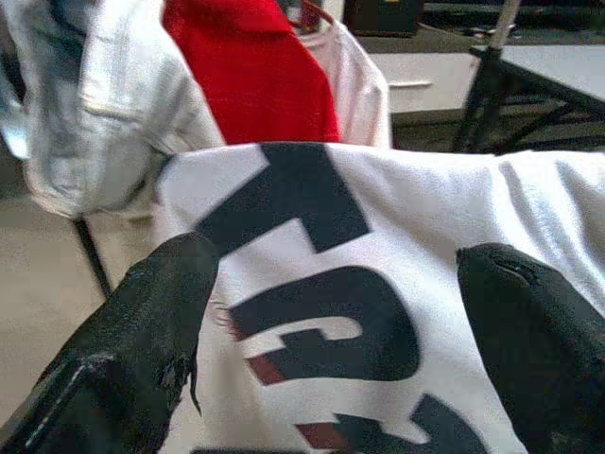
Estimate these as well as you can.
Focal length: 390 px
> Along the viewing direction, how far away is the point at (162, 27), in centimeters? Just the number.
39.7
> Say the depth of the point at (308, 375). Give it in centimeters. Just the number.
20.2
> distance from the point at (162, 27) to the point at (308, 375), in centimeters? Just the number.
37.7
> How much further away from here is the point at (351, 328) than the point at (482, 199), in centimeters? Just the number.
4.6
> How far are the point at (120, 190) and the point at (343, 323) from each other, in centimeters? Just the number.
41.5
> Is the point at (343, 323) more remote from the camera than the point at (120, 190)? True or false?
False.
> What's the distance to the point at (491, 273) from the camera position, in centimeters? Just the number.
8.6
